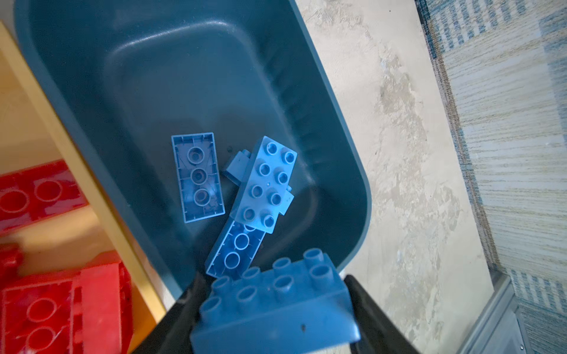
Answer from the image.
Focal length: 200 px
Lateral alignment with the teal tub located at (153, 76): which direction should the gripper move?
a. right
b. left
b
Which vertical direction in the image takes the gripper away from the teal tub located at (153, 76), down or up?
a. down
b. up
a
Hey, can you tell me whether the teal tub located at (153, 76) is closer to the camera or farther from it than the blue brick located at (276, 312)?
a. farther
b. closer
a
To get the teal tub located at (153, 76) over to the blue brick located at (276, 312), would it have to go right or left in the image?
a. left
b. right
b
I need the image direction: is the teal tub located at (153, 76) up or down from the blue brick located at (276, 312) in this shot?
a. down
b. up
b
